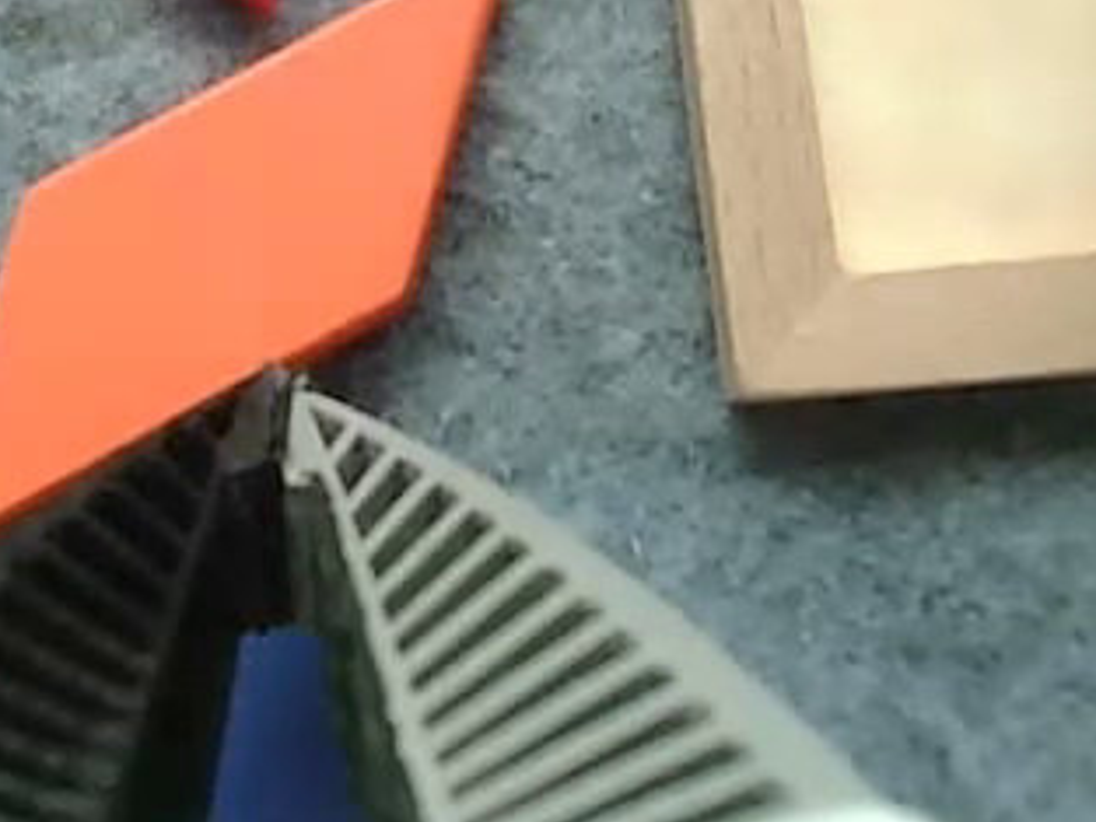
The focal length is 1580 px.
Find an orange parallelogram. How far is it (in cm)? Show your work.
Position in the image: (215, 246)
Edges: (141, 127), (271, 366)
Size in the image = sqrt((271 - 141)^2 + (366 - 127)^2) = 272 px
True size ≈ 2.5 cm
Distance from the camera = focal length * true size / size in the image = 1580 * 2.5 / 272 = 14.5 cm
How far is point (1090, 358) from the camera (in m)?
0.131
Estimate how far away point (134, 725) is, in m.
0.091
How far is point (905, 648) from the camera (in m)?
0.134
